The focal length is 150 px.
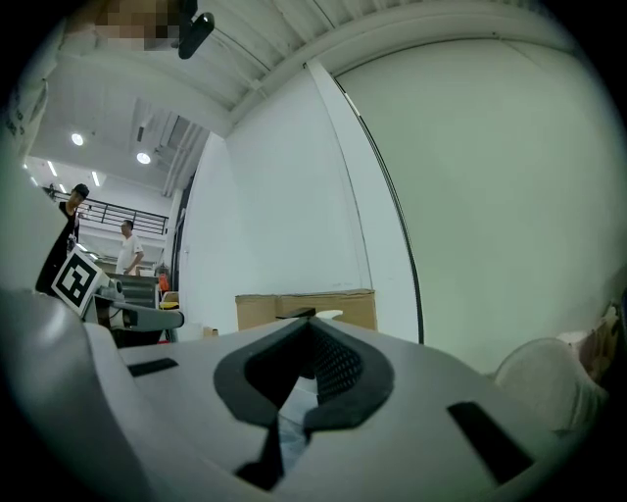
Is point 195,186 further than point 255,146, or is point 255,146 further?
point 195,186

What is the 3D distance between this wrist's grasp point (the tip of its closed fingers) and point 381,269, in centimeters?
27.3

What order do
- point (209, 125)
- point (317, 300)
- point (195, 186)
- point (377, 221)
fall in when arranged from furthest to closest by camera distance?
point (195, 186) > point (209, 125) > point (317, 300) > point (377, 221)

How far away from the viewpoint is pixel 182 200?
4176 millimetres

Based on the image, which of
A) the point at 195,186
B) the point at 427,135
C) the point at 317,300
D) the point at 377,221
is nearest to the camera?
the point at 377,221

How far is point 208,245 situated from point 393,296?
124.7cm

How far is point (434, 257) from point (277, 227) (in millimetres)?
591

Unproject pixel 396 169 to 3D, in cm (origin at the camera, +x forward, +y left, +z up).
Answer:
(52.8, -35.2, 33.0)

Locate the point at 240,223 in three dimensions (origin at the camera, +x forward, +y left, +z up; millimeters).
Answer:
(765, 395, 137)

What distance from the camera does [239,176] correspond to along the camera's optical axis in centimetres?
88.9

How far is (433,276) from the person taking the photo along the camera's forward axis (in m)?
0.42

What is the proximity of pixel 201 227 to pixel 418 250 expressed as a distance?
5.363 feet

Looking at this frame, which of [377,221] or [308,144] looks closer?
[377,221]

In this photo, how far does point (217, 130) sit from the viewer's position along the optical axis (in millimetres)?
1266

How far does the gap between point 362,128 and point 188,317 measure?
2082 millimetres

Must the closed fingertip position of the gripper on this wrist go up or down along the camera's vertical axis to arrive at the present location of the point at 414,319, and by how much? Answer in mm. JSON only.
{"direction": "down", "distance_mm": 101}

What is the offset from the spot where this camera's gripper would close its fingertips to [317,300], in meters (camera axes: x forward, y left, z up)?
(0.283, -0.023, -0.090)

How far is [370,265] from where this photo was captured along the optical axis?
33.8 cm

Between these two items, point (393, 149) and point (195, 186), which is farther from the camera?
point (195, 186)

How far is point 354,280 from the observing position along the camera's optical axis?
380 mm

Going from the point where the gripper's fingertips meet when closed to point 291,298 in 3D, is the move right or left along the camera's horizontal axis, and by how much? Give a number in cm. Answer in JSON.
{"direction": "left", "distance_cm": 5.7}

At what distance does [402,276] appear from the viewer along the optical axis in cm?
29.4

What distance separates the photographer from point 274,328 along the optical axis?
0.09m

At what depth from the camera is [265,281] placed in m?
0.58

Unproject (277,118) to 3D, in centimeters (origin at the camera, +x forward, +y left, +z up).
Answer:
(77.9, 22.7, 85.7)

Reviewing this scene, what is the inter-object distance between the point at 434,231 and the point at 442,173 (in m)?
0.24

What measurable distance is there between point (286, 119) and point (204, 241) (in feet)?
3.68
